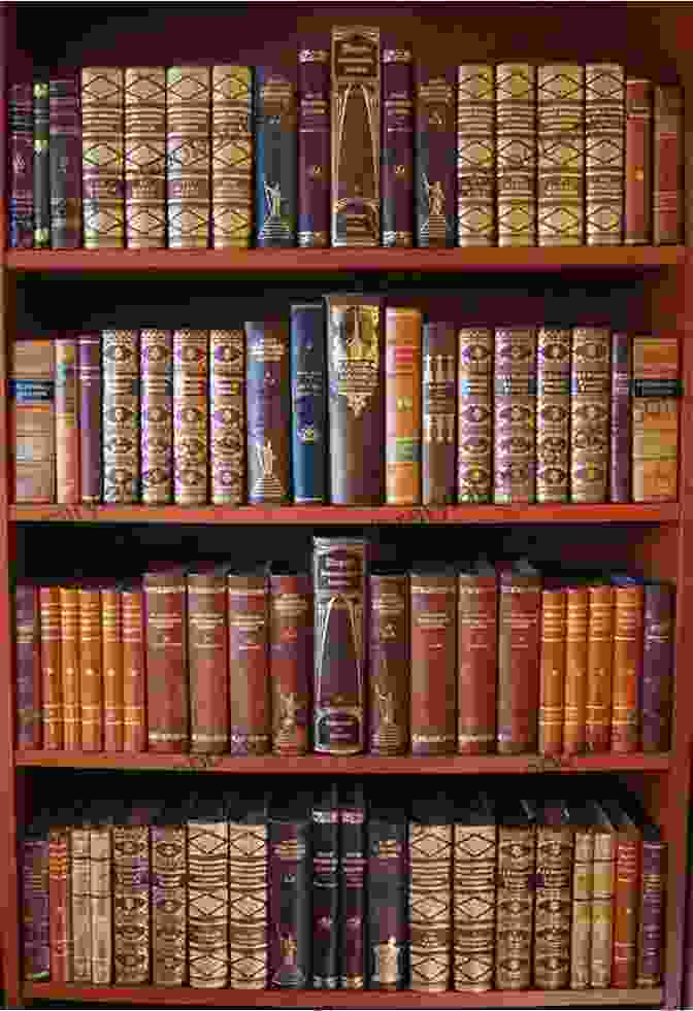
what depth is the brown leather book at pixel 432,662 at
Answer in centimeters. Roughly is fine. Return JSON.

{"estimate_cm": 196}

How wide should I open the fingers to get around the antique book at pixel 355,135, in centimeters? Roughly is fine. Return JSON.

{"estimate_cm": 6}

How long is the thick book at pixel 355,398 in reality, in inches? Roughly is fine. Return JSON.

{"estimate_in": 10}

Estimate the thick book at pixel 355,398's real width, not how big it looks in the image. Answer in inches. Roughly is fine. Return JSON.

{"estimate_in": 3}

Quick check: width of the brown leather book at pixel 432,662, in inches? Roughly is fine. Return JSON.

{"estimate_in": 2}

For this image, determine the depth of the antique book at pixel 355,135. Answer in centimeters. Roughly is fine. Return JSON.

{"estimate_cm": 191}

